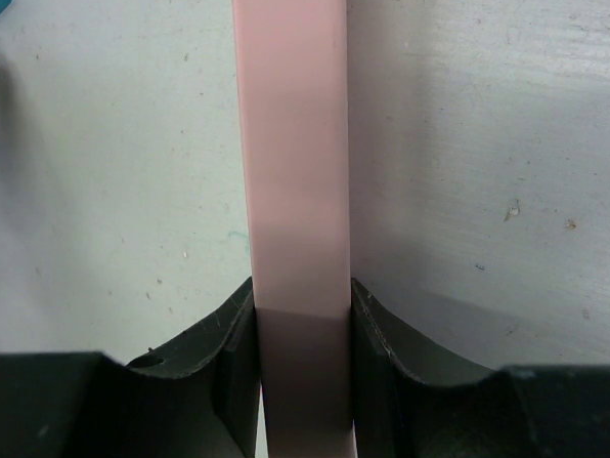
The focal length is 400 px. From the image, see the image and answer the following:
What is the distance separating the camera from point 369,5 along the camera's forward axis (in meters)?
0.12

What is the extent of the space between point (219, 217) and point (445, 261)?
3.85 inches

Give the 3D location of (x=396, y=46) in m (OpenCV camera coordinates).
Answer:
(0.028, -0.056, 0.123)

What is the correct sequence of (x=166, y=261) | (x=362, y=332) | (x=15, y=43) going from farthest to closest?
(x=15, y=43), (x=166, y=261), (x=362, y=332)

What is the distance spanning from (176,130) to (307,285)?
0.11 m

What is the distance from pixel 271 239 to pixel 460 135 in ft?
0.21

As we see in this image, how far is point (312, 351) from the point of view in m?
0.11

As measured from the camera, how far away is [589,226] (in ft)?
0.35

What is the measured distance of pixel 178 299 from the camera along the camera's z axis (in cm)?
20.7

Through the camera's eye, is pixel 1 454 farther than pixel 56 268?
No

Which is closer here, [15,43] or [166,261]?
[166,261]

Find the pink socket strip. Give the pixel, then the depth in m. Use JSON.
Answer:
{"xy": [290, 140], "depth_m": 0.103}

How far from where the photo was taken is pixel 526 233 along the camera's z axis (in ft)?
0.38

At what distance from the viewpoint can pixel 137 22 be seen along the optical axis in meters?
0.18

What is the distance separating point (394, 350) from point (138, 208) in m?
0.17

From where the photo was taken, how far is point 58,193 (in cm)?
24.6

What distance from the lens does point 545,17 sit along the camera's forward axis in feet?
0.34

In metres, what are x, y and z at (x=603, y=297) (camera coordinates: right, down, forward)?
(0.082, 0.019, 0.108)
